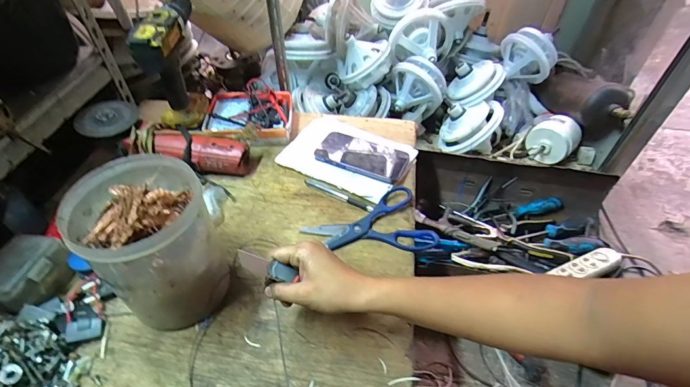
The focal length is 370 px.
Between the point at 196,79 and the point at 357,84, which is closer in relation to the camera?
the point at 357,84

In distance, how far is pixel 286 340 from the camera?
0.463 metres

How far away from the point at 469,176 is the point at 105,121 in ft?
2.443

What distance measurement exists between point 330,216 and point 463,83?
540 mm

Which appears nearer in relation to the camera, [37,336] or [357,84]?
[37,336]

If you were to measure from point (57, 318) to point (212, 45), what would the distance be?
91.6 centimetres

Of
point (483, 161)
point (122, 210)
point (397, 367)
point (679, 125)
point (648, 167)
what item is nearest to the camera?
point (122, 210)

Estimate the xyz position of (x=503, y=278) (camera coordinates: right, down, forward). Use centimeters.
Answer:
(16.6, 8.9, 38.7)

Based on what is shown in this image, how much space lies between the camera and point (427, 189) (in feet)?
2.960

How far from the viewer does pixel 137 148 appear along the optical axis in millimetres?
623

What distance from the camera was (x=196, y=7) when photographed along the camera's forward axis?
2.473 feet

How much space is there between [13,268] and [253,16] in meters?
0.627

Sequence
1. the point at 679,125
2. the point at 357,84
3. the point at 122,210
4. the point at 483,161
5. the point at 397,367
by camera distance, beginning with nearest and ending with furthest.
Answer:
the point at 122,210
the point at 397,367
the point at 483,161
the point at 357,84
the point at 679,125

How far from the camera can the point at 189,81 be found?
3.395ft

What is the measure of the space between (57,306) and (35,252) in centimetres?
7.7

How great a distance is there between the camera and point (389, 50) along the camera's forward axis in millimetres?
913

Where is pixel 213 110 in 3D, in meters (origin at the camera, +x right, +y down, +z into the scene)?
(-0.257, -0.162, 0.725)

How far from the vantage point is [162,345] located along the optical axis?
0.458m

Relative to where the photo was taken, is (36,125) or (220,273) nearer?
(220,273)

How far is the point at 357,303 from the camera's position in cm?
38.8

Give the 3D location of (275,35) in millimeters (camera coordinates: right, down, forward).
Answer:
(-140, -317, 741)

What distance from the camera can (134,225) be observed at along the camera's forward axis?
0.391 meters

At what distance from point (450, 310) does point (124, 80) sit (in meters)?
0.823
